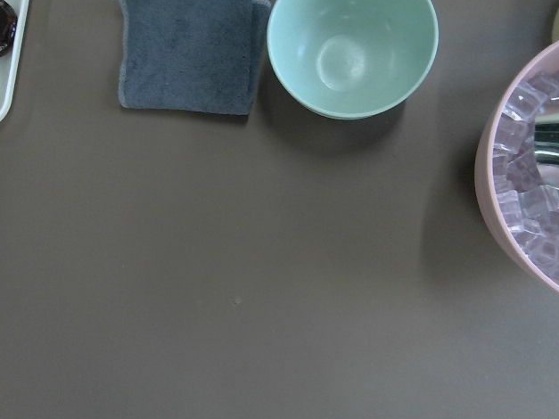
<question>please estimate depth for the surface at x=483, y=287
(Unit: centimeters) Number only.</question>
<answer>36.4</answer>
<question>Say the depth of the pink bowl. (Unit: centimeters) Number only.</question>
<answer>33.3</answer>
